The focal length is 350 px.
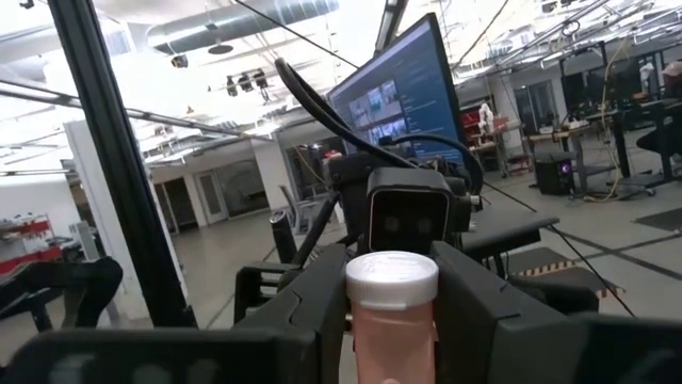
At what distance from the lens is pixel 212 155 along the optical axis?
5.156m

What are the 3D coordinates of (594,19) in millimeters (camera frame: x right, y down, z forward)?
(3562, -2520, 4924)

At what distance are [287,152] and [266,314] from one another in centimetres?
516.1

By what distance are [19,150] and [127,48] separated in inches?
92.46

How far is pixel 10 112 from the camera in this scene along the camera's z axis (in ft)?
11.405

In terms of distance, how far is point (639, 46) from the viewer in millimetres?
4733

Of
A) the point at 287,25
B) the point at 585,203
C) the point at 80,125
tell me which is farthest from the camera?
the point at 585,203

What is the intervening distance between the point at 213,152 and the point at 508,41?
4657 millimetres

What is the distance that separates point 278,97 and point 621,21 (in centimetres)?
495.7

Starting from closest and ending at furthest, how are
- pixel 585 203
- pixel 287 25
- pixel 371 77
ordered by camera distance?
pixel 371 77, pixel 287 25, pixel 585 203

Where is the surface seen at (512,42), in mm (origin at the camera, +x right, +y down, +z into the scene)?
(2411, -2227, 5010)

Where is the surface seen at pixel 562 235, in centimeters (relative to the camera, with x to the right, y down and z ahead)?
(205.3, 39.1, 327.2)

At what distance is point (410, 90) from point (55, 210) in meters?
5.128

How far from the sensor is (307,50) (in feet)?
14.545

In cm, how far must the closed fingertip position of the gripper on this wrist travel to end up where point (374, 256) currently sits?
1.2

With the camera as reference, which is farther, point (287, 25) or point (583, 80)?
point (583, 80)

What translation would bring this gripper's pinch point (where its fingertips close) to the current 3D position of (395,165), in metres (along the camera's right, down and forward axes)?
(0.025, -0.039, 0.142)

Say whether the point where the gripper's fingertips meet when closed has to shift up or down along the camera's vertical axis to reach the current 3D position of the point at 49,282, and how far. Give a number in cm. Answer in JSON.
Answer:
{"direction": "down", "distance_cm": 9.4}

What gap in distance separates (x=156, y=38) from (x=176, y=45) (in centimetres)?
16.9

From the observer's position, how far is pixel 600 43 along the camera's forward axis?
484.6cm

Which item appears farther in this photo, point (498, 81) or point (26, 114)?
point (498, 81)

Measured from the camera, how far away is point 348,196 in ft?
0.877

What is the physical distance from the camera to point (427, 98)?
82.5 cm

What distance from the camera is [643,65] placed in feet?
14.709

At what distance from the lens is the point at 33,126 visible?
3.769 metres

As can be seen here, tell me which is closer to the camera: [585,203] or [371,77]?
[371,77]

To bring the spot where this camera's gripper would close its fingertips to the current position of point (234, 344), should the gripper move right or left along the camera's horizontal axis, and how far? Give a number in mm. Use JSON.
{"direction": "left", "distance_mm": 24}
